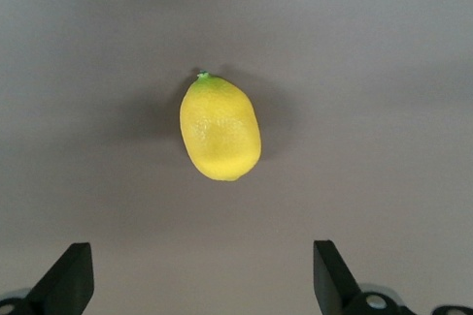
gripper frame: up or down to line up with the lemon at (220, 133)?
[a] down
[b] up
b
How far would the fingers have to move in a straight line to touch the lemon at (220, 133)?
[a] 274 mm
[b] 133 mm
b
